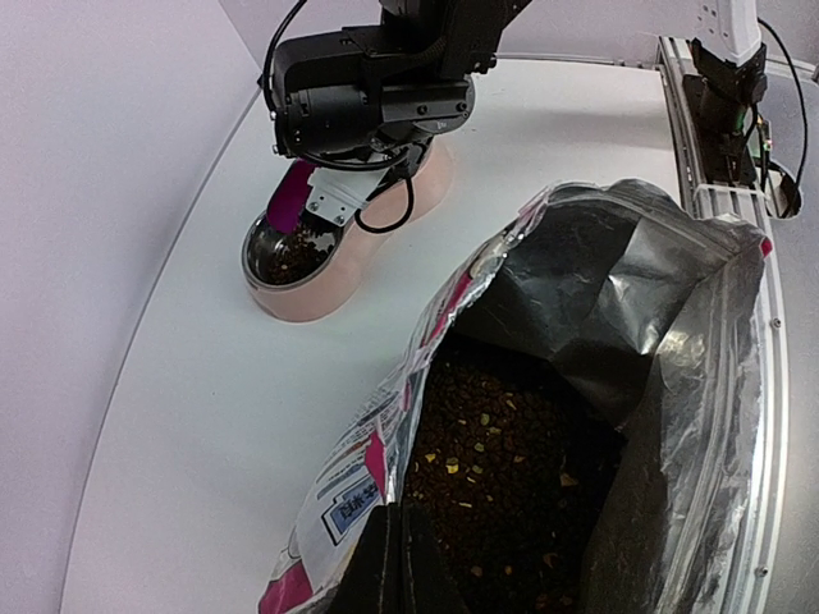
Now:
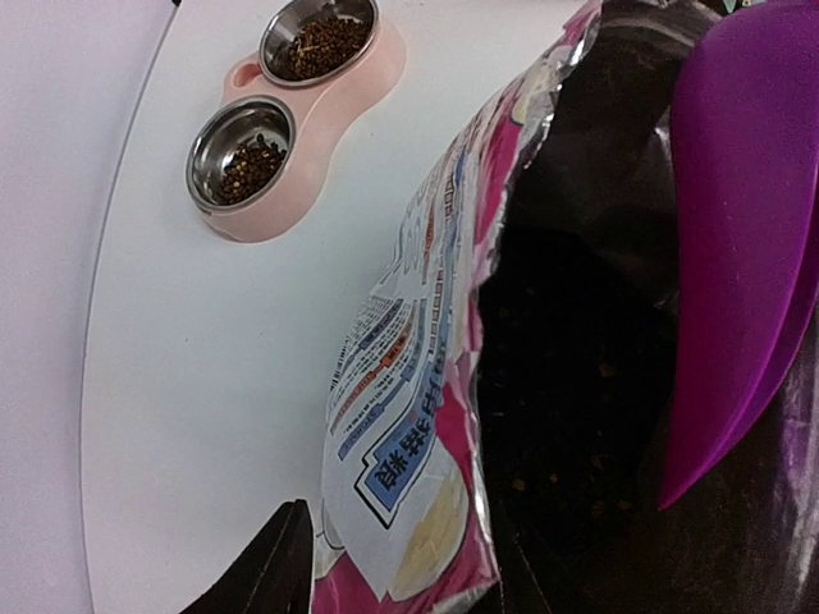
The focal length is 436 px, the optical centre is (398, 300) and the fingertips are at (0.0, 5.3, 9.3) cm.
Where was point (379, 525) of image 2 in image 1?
[330, 543]
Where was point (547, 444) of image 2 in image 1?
[504, 537]
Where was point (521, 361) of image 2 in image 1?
[492, 461]
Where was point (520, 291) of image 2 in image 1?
[502, 402]
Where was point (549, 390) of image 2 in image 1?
[513, 490]
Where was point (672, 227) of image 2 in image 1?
[626, 362]
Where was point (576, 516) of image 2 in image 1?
[522, 604]
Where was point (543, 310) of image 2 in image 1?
[517, 420]
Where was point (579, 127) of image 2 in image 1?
[553, 271]
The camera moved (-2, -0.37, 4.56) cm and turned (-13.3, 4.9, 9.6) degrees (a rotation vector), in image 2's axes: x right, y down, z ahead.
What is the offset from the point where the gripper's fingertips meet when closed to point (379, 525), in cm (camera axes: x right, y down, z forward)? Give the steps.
Match in image 1: (330, 543)
Lens distortion: too large to triangulate
Estimated depth: about 9.1 cm
Right of the camera: about -0.4 cm
Down from the camera: about 5.2 cm
Offset = (right, down, depth) - fingertips = (-0.4, 5.2, 9.1) - (0.0, 5.3, 9.3) = (-0.4, -0.1, -0.2) cm
Between the fingers? yes
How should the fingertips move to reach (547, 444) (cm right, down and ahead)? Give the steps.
Match in image 1: (504, 537)
Lens distortion: too large to triangulate
Estimated depth: about 24.2 cm
Right of the camera: about 9.0 cm
Down from the camera: about 8.7 cm
Offset = (right, down, depth) - fingertips = (9.0, 8.7, 24.2) - (0.0, 5.3, 9.3) = (9.0, 3.4, 14.9) cm
Between the fingers? no
